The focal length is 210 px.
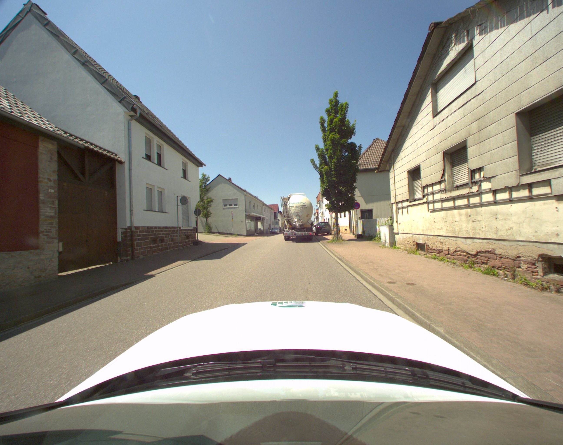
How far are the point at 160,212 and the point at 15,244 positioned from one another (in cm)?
696

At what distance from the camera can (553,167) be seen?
11.5ft

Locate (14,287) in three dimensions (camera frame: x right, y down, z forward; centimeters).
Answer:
(-720, 172, 559)

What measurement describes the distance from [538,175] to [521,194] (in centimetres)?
49

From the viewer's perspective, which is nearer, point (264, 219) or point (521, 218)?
point (521, 218)

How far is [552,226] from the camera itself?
3.62 meters

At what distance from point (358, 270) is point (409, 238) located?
12.5 feet

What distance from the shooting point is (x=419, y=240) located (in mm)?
7826

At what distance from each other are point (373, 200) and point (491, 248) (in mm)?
16469

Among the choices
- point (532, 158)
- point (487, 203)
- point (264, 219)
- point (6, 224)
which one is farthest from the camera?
point (264, 219)

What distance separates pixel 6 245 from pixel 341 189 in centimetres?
1397

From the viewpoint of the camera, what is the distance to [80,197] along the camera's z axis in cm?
797

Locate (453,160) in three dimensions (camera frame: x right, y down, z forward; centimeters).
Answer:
(486, -174, 609)

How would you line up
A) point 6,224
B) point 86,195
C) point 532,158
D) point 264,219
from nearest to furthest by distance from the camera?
point 532,158, point 6,224, point 86,195, point 264,219

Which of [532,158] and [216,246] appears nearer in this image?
[532,158]

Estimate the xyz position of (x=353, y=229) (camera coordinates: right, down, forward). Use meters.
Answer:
(6.88, 0.87, 21.22)

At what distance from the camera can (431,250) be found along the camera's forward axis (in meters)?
7.13

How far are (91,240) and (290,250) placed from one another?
8.64 meters

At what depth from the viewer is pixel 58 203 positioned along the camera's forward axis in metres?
6.80

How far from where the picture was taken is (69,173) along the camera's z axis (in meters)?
7.79

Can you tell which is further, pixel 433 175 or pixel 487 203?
pixel 433 175

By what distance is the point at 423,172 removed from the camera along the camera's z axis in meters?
7.26

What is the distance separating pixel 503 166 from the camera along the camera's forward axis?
4384 mm
